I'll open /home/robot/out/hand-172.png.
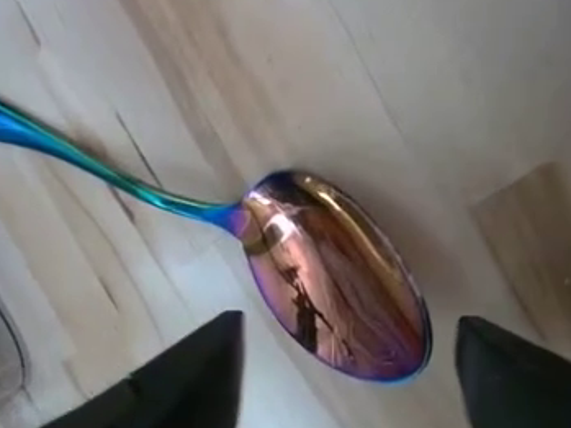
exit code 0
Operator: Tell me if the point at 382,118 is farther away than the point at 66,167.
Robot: nope
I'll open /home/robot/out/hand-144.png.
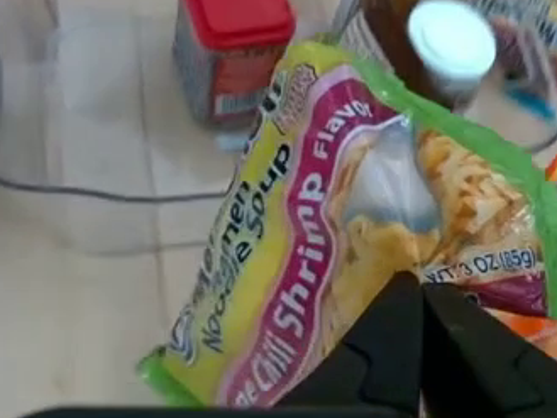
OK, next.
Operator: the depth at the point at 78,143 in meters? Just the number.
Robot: 0.318
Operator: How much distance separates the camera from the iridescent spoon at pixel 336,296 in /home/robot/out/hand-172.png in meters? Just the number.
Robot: 0.109
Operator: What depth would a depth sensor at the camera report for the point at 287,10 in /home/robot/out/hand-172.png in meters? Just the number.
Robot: 0.124
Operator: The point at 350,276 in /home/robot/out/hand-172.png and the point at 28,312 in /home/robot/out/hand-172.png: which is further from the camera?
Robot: point at 28,312 in /home/robot/out/hand-172.png
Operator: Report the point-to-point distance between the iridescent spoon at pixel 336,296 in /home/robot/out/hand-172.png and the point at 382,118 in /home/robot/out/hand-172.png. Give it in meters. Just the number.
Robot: 0.040
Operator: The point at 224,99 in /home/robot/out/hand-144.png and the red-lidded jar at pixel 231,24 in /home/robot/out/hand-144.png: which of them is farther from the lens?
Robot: point at 224,99 in /home/robot/out/hand-144.png
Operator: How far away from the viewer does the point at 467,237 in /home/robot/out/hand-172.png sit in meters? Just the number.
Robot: 0.112
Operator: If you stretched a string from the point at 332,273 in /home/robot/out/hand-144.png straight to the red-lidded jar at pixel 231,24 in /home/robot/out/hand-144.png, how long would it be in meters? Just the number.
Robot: 0.172
